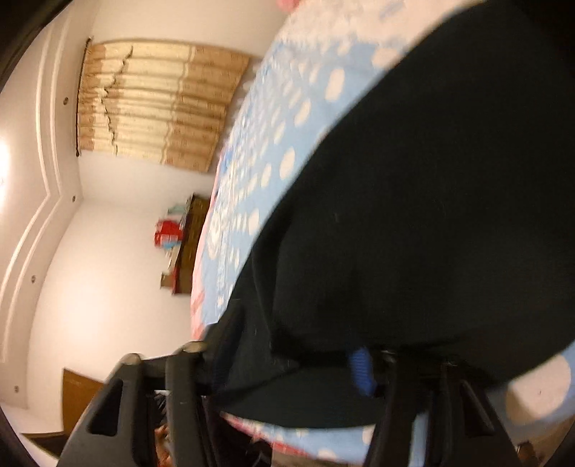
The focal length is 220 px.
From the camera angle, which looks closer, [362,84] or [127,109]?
[362,84]

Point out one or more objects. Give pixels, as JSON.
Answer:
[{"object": "pants", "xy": [431, 215]}]

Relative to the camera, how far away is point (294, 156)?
215 millimetres

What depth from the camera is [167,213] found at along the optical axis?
104.49 inches

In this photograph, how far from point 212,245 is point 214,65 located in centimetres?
190.9

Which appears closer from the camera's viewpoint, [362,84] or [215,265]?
[362,84]

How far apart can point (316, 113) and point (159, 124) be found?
8.066ft

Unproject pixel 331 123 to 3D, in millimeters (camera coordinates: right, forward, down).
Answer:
(34, 157, -101)

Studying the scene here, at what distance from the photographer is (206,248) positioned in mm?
809

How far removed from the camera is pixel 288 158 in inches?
9.06

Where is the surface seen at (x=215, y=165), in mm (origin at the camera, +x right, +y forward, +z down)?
(-890, 2413, -983)

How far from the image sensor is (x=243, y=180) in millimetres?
475

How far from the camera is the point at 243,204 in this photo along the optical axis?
16.09 inches

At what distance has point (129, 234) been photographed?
245.5 cm

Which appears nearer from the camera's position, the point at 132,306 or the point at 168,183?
the point at 132,306

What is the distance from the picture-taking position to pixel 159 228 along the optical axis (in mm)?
2526

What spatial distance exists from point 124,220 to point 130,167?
80.5 cm

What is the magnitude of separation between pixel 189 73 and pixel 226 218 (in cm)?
198.6
